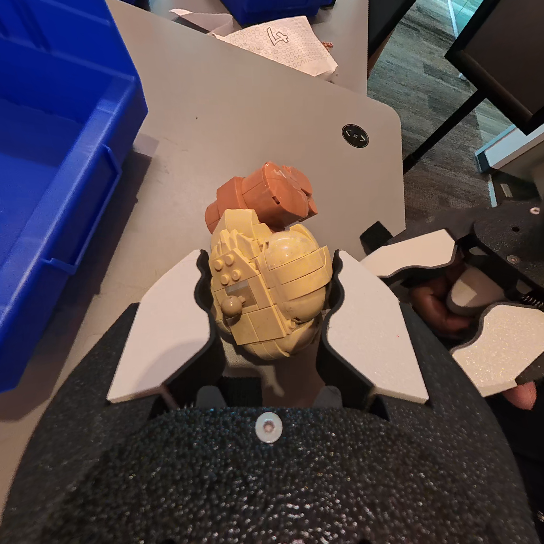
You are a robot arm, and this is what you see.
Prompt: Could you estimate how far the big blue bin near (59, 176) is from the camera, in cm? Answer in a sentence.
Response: Relative to the camera, the big blue bin near (59, 176) sits at a depth of 12.6 cm.

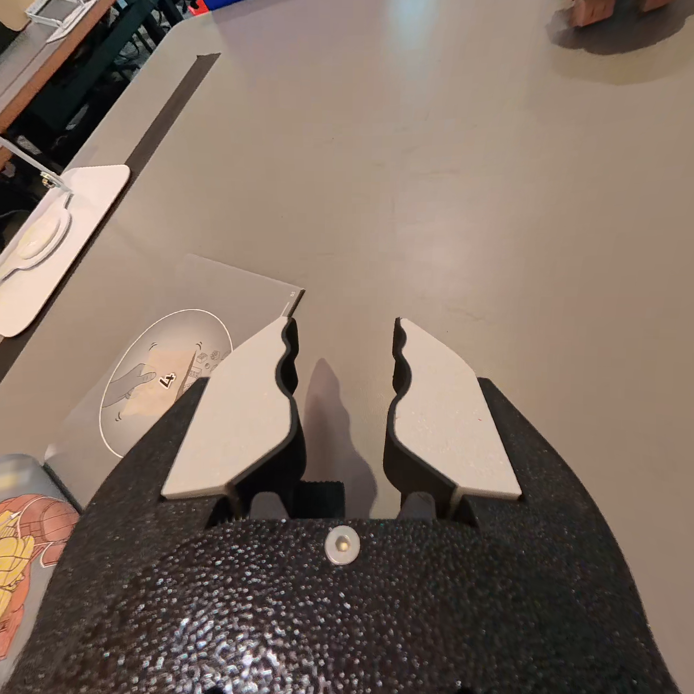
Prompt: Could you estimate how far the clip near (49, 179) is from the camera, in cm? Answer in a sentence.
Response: Relative to the camera, the clip near (49, 179) sits at a depth of 34.5 cm.

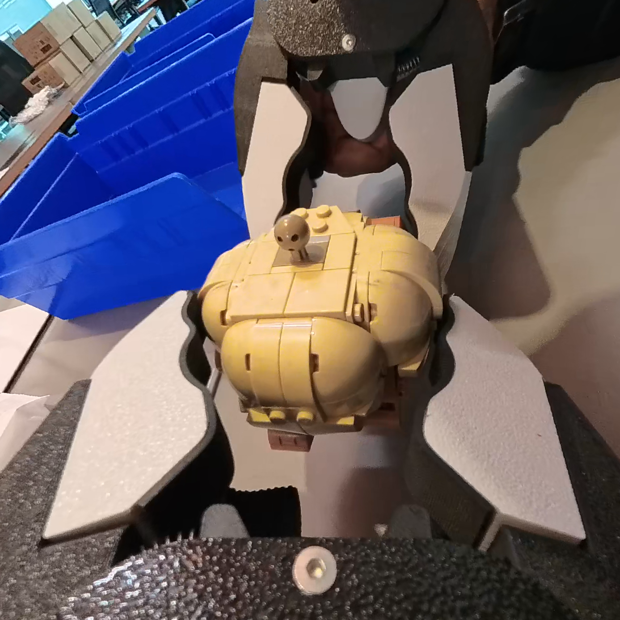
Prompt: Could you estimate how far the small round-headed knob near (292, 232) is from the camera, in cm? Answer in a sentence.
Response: Relative to the camera, the small round-headed knob near (292, 232) sits at a depth of 10.1 cm.

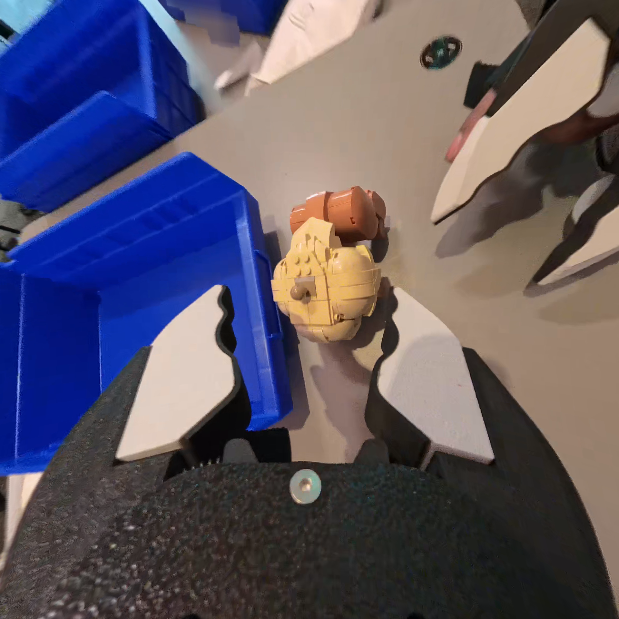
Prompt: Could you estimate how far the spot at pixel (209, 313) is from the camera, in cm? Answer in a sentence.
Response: Relative to the camera, the spot at pixel (209, 313) sits at a depth of 10.2 cm.

